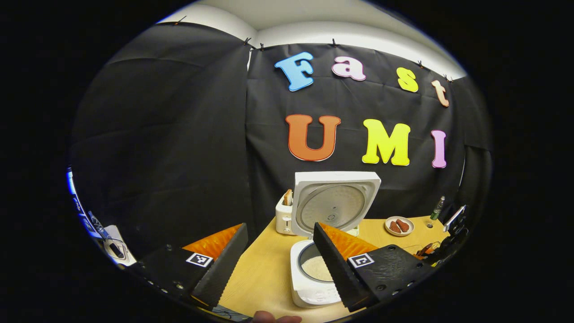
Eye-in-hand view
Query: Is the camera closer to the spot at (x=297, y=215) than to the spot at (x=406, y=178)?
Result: yes
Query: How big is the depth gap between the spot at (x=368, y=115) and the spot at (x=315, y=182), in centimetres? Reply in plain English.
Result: The spot at (x=368, y=115) sits 38.8 centimetres further back.
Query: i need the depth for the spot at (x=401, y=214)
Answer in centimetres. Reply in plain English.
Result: Maybe 67.2 centimetres.
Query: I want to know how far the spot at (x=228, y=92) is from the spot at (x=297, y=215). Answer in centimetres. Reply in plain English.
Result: Close to 75.3 centimetres.
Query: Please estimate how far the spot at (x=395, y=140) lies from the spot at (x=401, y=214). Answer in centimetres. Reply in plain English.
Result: That's roughly 55.7 centimetres.
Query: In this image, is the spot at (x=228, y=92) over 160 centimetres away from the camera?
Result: no
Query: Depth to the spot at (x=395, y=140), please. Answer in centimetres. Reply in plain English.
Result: 65.4 centimetres from the camera.
